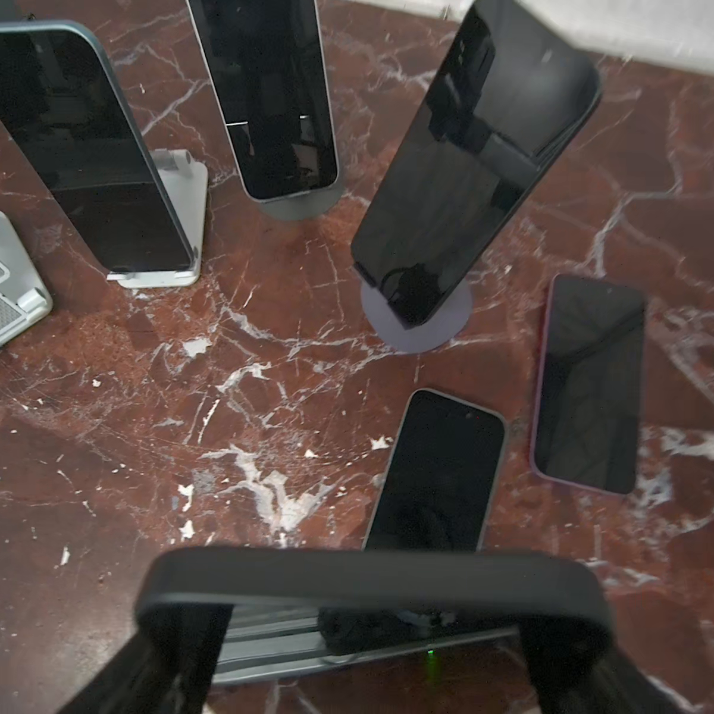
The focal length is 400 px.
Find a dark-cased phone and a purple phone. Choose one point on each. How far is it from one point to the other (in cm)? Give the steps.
Dark-cased phone: at (437, 476), depth ~ 27.3 cm
Purple phone: at (590, 384), depth ~ 29.0 cm
Gap across the image ~ 12.8 cm
Depth gap = 29.0 - 27.3 = 1.7 cm
Straight-line distance = sqrt(gap across the image**2 + depth gap**2) = sqrt(12.8**2 + 1.7**2) = 12.9 cm
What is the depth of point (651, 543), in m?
0.267
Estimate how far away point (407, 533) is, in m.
0.264
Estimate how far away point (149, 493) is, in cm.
28.2
